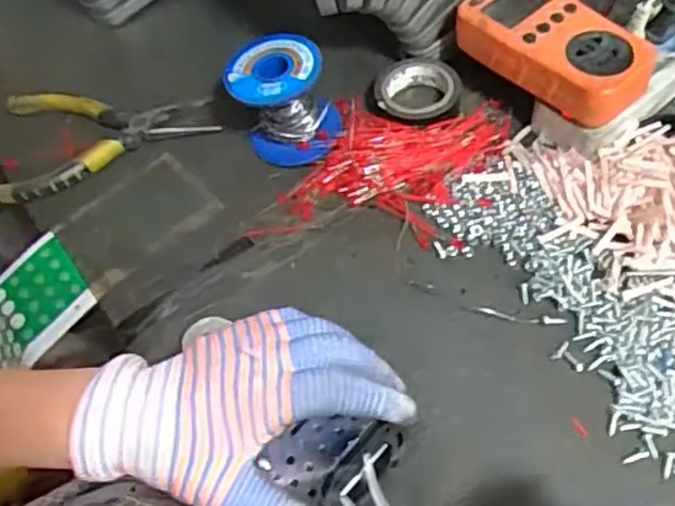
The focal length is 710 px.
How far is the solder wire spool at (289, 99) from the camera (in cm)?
47.6
